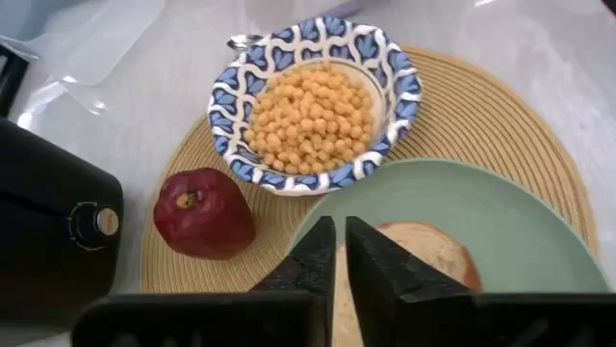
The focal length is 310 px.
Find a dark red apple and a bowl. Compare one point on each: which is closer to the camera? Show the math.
Dark red apple: at (204, 212), depth ≈ 20.7 cm
Bowl: at (395, 71), depth ≈ 27.1 cm
Comparison: 20.7 < 27.1
Closer to the camera: dark red apple
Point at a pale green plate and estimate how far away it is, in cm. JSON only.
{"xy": [510, 231], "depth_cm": 22.5}
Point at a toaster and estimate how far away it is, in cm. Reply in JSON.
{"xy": [48, 242], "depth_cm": 22.1}
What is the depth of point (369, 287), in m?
0.08
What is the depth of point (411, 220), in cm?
24.2
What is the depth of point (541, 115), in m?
0.27
